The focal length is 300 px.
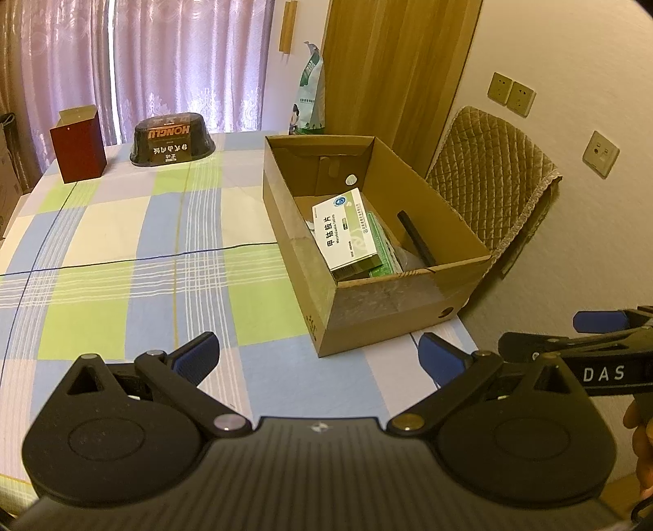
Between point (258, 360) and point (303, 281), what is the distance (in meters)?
0.108

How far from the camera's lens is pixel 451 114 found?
3.005 feet

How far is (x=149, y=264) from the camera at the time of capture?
1.337 feet

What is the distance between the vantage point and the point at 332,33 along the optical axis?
64.0 centimetres

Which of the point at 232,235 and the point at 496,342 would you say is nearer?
the point at 232,235

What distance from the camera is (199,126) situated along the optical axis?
61.1 cm

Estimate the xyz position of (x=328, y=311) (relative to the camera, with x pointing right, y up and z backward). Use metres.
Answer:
(0.008, -0.048, -0.288)

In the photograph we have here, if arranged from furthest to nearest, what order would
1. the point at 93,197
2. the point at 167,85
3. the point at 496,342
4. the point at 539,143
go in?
the point at 167,85 → the point at 496,342 → the point at 539,143 → the point at 93,197

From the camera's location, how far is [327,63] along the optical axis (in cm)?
70.4

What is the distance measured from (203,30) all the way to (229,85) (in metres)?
0.353

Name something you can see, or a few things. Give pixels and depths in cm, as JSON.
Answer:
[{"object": "black bowl", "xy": [172, 138], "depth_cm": 58.2}, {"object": "dark red box", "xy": [80, 148], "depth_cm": 47.5}, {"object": "green bag", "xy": [310, 101], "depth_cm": 59.7}]

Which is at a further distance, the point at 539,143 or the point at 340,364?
the point at 539,143

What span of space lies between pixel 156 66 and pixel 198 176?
112.8 centimetres

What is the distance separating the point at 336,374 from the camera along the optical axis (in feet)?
1.104

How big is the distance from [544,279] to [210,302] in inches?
32.57

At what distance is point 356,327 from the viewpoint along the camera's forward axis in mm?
322

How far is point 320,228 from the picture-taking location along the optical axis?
15.44 inches

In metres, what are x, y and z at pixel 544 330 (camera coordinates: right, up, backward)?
(0.648, -0.200, -0.689)
